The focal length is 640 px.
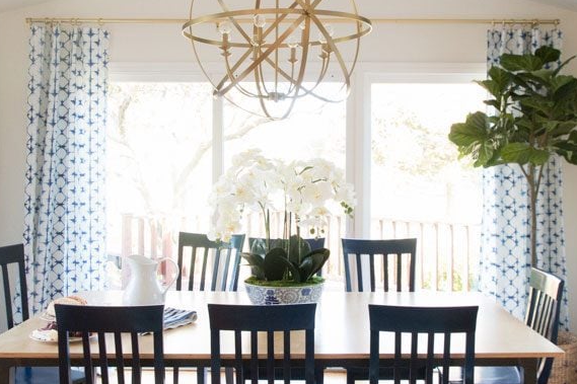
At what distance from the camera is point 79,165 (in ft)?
14.2

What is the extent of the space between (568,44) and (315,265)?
281cm

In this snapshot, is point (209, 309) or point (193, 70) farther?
point (193, 70)

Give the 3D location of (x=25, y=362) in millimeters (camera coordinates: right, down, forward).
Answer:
(-929, 602, 2310)

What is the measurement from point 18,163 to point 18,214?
0.35 m

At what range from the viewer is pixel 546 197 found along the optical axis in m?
4.19

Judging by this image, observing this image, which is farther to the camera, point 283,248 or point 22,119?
point 22,119

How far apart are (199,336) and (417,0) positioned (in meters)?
2.94

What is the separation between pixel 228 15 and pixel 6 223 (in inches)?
122

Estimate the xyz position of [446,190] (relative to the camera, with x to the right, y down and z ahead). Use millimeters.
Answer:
(1110, -7, 4508)

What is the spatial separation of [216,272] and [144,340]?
3.56 ft

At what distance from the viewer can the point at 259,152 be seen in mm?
2591

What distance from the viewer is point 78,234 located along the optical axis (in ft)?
14.2

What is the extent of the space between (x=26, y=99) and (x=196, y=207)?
4.47 ft

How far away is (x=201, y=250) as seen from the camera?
4889mm

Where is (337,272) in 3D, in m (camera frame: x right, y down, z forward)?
(0.35, 0.58, 4.67)

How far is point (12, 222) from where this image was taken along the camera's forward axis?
4496 mm

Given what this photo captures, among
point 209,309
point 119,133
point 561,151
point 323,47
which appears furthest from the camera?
point 119,133

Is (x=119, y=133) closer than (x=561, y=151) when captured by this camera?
No

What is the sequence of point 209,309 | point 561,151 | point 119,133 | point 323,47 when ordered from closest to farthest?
point 209,309
point 323,47
point 561,151
point 119,133

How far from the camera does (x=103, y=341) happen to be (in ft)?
7.00

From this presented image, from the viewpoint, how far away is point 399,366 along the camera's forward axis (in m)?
2.21

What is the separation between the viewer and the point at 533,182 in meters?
3.97
